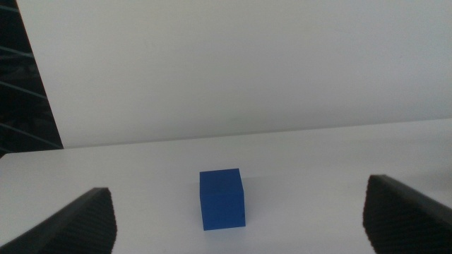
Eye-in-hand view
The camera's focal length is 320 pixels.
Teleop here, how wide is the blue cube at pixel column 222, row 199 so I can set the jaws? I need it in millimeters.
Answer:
Approximately 48 mm.
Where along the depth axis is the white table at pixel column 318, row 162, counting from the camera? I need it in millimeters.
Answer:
That's 494 mm.
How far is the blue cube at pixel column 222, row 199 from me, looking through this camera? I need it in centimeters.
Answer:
The camera is 35.4 cm from the blue cube at pixel column 222, row 199.
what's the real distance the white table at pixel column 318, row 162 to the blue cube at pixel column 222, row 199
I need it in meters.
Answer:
Close to 0.203 m.
